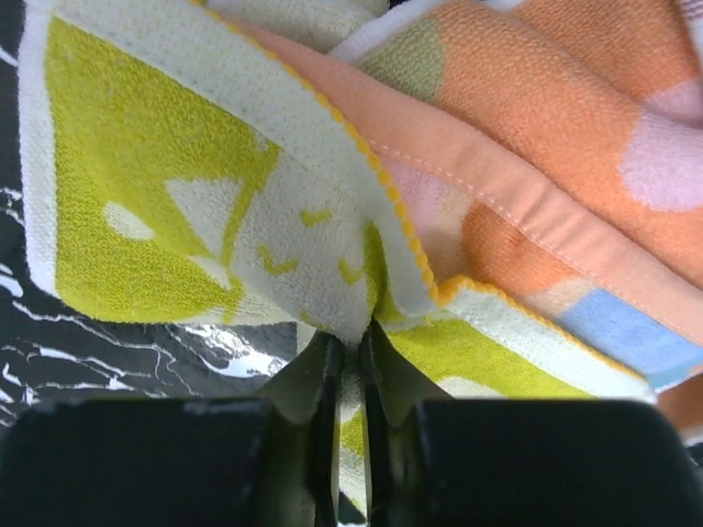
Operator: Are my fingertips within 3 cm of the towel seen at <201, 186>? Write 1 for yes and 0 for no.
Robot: 0
